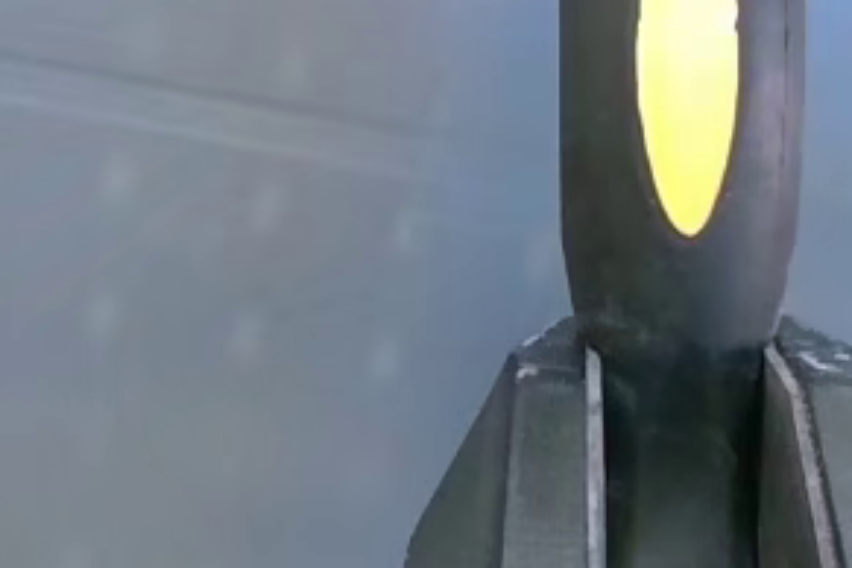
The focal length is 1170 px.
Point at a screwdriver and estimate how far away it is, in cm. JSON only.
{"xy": [680, 147], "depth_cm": 10.4}
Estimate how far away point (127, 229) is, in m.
0.195
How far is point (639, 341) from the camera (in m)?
0.107
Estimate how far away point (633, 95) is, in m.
0.104
